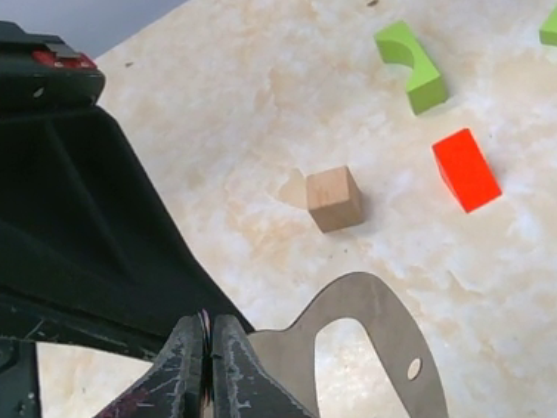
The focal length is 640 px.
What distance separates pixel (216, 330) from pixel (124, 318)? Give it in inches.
1.3 inches
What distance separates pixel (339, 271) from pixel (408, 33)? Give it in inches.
7.6 inches
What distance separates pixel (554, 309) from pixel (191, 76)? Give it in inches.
15.6 inches
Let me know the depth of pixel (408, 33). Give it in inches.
19.5 inches
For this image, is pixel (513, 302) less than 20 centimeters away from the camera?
No
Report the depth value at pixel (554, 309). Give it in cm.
36.2 centimeters
